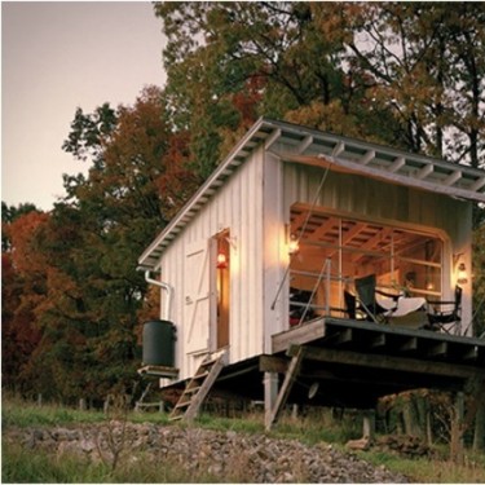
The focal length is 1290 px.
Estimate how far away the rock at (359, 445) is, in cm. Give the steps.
Edge pixels: (345, 444), (370, 444)
True size ≈ 31.8 cm
Apparent size = 370 - 345 = 25 px
Distance from the camera = focal length · true size / apparent size = 1290 · 31.8 / 25 = 1640.9 cm
